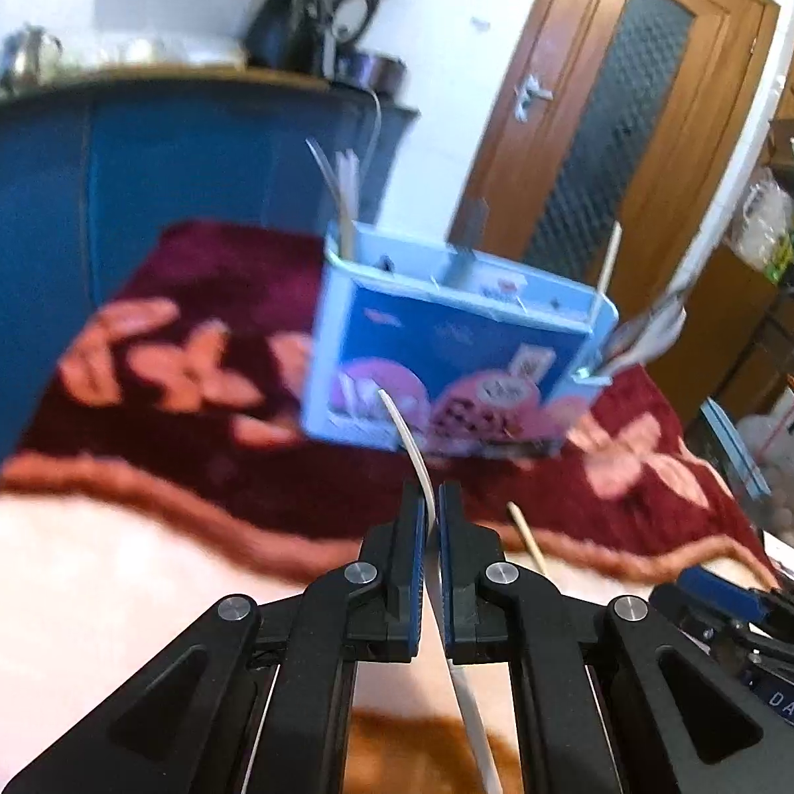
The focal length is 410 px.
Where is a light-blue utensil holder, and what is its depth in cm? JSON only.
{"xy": [483, 364], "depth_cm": 20.5}
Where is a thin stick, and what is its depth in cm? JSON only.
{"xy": [512, 507], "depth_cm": 23.5}
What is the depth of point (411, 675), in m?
0.146
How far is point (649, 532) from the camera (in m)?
0.254
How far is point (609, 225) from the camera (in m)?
1.325
